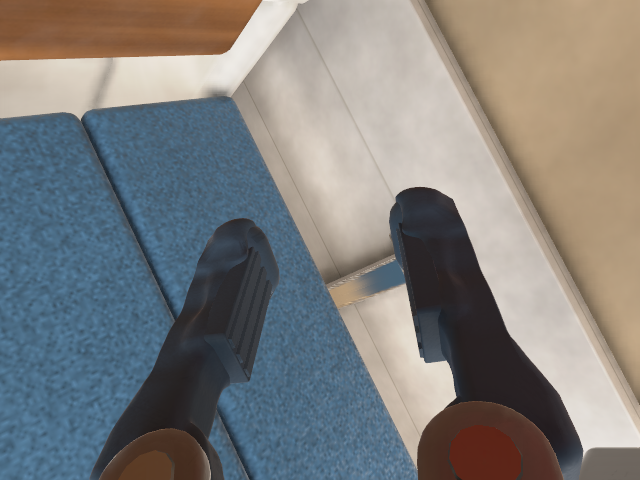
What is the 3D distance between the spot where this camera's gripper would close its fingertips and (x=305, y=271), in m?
0.814

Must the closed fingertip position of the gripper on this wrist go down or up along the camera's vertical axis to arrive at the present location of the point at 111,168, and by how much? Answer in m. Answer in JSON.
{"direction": "up", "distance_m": 0.123}

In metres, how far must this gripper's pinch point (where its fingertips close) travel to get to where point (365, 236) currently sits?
0.966

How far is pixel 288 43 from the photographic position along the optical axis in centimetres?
106.9

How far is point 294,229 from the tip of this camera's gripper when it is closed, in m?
0.834

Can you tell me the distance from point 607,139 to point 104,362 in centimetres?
86.0

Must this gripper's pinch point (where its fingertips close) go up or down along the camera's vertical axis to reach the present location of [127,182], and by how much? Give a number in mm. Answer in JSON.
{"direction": "up", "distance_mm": 99}

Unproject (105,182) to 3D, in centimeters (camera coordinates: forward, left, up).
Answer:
(75.5, 36.0, 9.7)

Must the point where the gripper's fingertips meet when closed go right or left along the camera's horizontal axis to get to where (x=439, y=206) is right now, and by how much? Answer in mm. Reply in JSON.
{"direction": "right", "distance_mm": 25}

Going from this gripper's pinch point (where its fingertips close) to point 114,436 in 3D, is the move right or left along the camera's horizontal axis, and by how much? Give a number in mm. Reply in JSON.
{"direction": "left", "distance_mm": 39}

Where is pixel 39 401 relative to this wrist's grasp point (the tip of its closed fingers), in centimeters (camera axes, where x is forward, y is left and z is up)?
(47.7, 37.7, -21.5)

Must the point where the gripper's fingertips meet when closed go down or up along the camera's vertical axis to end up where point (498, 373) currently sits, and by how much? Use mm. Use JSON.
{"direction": "down", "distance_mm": 21}

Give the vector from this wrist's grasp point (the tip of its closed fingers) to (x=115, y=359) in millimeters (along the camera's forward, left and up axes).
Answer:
(547, 308, -178)

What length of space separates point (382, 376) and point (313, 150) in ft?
2.018

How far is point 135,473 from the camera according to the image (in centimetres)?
7.0

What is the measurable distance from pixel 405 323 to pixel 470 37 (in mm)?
629

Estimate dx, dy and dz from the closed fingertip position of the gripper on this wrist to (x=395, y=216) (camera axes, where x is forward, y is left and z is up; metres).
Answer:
(-0.014, -0.015, 0.006)

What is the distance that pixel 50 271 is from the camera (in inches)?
25.98

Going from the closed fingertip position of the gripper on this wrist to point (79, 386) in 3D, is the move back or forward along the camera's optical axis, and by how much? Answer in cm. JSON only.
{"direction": "forward", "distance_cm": 50.9}

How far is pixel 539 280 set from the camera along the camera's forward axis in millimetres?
820
